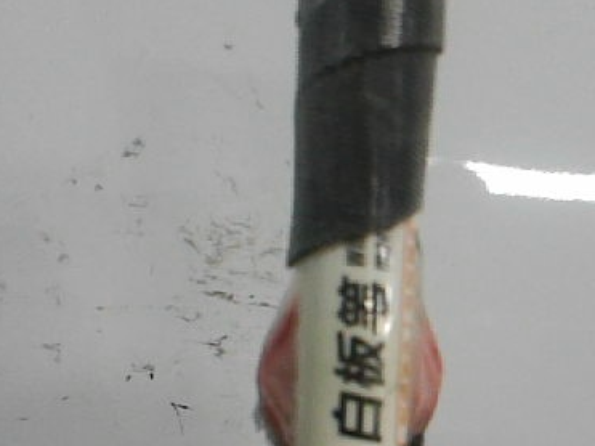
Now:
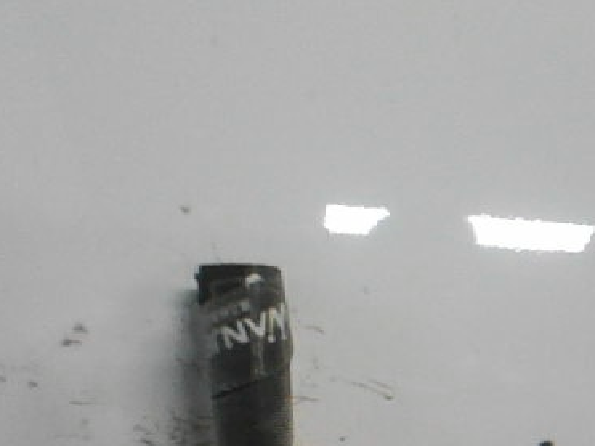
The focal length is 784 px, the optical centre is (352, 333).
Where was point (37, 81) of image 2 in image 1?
out of view
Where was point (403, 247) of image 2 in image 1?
hidden
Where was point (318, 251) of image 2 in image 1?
hidden
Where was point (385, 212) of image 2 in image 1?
hidden
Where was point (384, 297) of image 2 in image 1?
hidden
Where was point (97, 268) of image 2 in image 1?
[154, 91]
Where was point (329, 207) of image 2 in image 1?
hidden
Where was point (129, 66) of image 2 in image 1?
out of view
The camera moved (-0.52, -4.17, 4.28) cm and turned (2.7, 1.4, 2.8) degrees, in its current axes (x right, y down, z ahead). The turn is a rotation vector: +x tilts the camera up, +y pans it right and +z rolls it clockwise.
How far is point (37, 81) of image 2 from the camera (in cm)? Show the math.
Same point in image 1: out of view, so can't triangulate
Depth ~ 18.5 cm
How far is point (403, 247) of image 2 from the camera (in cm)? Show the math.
Same point in image 1: hidden, so can't triangulate
Depth ~ 20.1 cm
